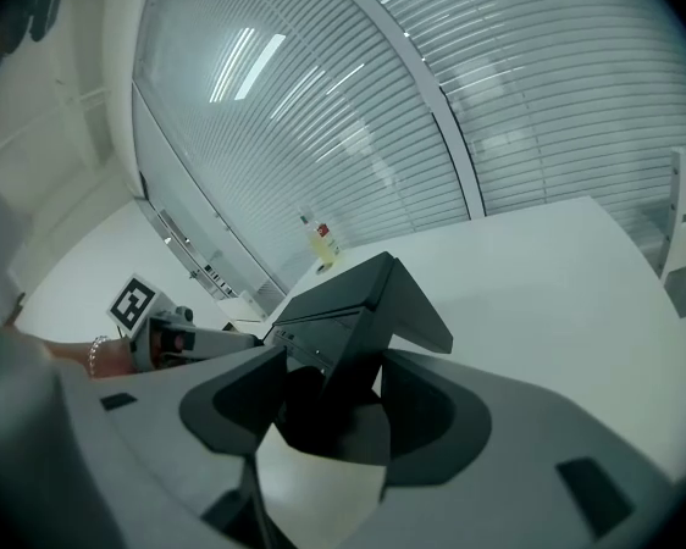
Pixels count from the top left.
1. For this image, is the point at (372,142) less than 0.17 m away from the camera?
no
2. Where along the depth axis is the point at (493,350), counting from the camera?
0.178 m
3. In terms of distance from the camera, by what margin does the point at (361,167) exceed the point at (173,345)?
0.300 m
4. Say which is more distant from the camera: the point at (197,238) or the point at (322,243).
the point at (197,238)
